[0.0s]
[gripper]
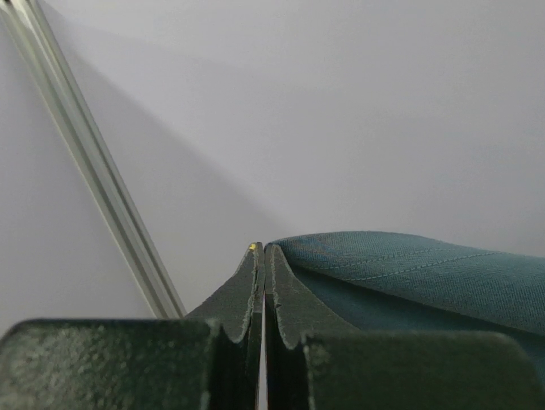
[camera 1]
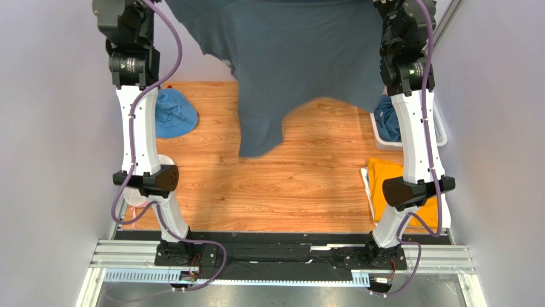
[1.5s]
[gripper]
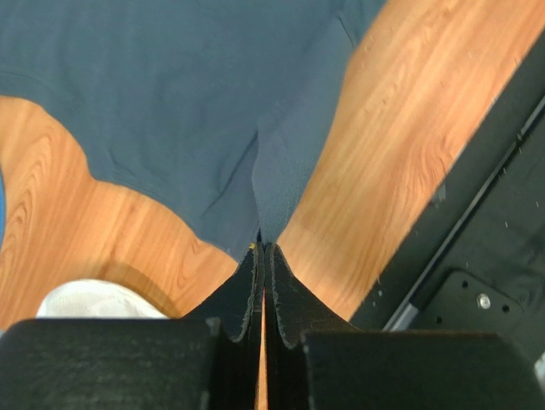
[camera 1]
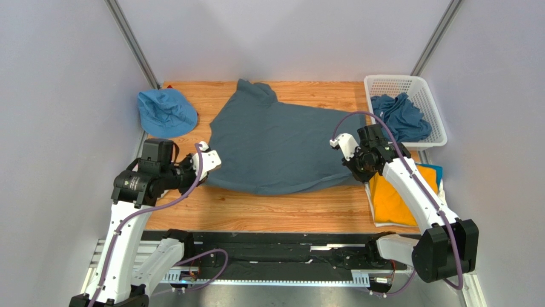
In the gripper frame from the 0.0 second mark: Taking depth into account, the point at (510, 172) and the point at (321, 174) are 19.9 cm apart.
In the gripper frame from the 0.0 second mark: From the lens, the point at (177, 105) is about 44.0 cm away.
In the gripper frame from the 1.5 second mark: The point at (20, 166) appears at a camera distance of 41.1 cm.
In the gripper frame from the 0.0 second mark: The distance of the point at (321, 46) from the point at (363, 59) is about 4.6 cm.
